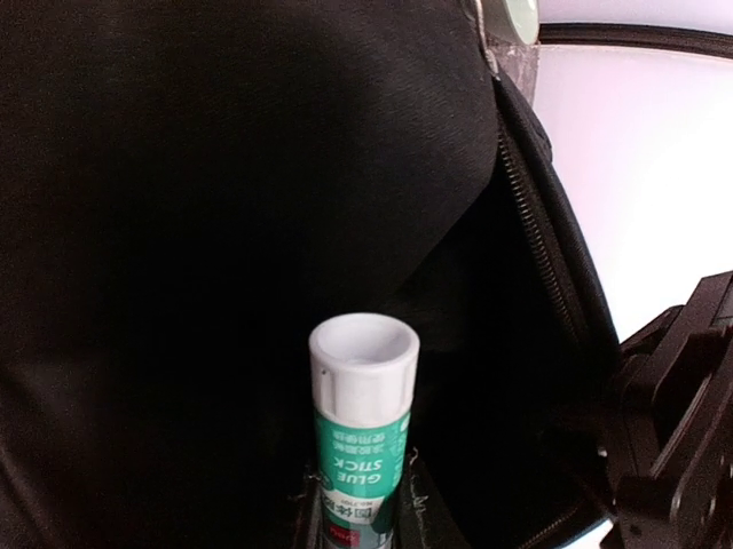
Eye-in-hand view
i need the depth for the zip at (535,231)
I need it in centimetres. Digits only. 10.6
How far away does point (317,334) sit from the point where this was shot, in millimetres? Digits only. 67
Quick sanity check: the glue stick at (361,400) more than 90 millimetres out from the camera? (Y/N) N.
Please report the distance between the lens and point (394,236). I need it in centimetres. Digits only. 8.9
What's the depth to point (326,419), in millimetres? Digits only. 67
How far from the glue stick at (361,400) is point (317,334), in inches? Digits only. 0.5
